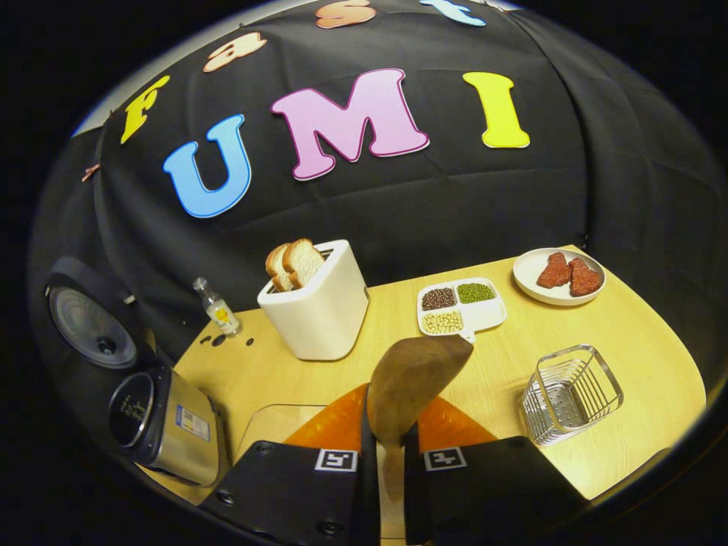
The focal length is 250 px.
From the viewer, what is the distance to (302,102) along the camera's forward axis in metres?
0.480

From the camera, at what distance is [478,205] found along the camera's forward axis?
60.8 cm

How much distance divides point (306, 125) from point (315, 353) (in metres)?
0.619

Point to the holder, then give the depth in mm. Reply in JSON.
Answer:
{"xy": [569, 392], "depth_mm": 181}

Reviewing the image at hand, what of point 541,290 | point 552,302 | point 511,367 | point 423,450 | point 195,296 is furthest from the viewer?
point 195,296

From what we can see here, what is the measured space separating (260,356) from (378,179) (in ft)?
1.898

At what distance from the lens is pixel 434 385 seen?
0.261 ft

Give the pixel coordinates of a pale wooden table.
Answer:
(638, 339)

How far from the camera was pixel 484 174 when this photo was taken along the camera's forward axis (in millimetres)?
563

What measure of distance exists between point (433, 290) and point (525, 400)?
0.335 metres

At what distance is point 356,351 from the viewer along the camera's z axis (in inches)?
17.07

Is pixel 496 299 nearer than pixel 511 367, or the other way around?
pixel 511 367

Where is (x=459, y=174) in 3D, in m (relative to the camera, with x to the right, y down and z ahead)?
(0.252, -0.307, 0.569)

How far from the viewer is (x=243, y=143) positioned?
0.550 m

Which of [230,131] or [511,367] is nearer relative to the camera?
[511,367]

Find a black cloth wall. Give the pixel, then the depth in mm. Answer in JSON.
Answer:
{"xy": [431, 204], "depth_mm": 614}

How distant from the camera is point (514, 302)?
0.390 meters

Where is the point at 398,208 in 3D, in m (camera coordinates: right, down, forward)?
(0.090, -0.195, 0.624)

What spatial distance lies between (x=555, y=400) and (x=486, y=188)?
614 mm

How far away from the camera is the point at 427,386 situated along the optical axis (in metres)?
0.080
